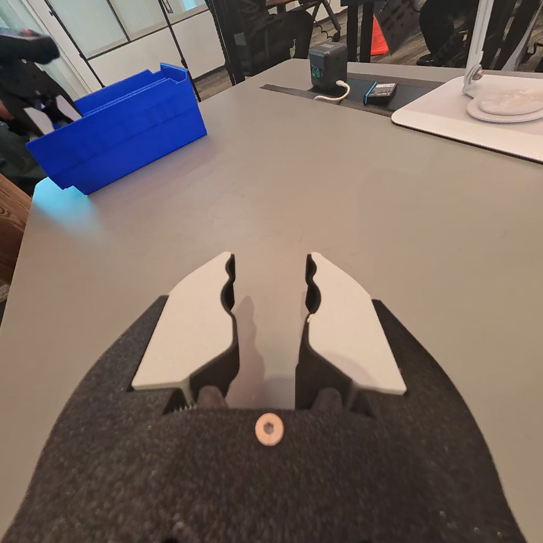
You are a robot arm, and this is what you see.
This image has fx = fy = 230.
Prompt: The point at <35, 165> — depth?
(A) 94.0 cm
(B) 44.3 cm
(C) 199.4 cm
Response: (C)

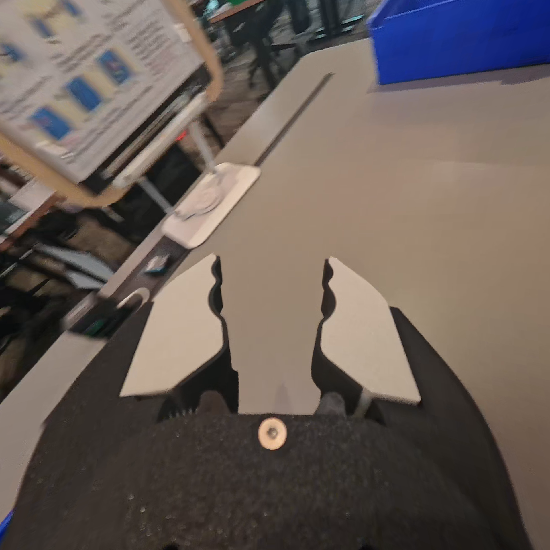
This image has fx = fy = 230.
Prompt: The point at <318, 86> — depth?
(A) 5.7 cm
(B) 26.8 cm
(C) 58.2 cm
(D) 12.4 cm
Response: (C)

